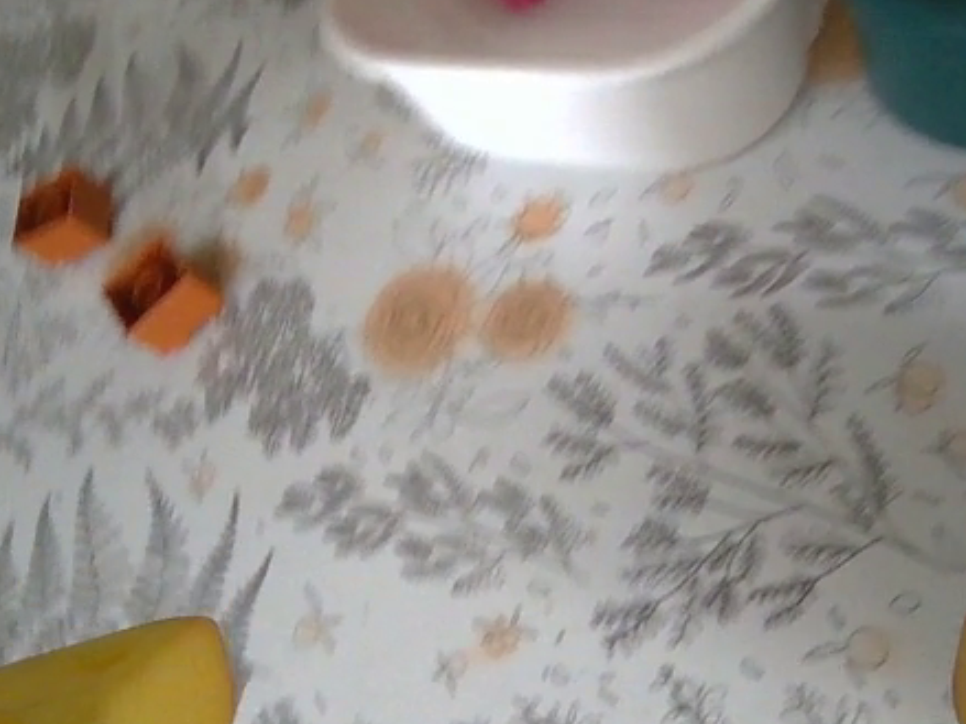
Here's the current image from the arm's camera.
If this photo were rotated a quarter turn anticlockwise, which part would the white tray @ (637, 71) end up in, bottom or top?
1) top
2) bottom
1
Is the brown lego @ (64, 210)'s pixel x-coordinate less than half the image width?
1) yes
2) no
1
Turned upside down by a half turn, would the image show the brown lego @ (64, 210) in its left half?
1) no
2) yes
1
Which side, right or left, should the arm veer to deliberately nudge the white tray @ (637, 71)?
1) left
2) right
2
